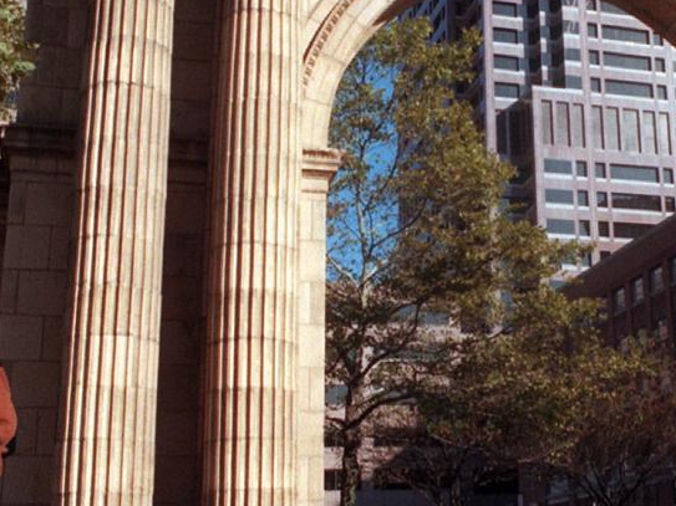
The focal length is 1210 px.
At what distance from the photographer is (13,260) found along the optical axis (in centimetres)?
1653

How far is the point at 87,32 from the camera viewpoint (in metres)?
16.8

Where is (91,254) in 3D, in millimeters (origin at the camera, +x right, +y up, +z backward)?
(-2850, -5, -14517)

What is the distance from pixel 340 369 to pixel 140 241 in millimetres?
14993

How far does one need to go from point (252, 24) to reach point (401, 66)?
1480 centimetres

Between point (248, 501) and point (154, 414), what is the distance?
158cm

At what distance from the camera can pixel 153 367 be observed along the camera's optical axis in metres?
14.5

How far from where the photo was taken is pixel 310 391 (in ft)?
55.6

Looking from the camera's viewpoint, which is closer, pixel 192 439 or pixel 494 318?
pixel 192 439

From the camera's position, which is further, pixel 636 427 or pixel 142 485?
pixel 636 427

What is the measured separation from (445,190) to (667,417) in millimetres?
17183

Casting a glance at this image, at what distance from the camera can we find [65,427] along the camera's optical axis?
14.0 metres

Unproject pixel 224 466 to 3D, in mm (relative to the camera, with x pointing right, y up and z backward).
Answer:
(-1282, -2455, -14255)

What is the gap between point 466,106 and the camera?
99.1 ft

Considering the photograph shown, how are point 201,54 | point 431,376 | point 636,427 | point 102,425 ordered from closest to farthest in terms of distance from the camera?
point 102,425 < point 201,54 < point 431,376 < point 636,427

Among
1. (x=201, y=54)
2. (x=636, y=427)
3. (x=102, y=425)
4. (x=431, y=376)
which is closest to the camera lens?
(x=102, y=425)

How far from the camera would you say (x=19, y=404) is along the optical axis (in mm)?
16032

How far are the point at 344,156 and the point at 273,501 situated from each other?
6001 millimetres

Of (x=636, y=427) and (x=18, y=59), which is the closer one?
(x=18, y=59)

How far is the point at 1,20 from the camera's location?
1469cm

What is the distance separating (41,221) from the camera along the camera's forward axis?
16.8 metres

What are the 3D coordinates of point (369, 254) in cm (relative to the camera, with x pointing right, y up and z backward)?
(75, -2, -2870)

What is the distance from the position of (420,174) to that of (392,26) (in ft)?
14.1
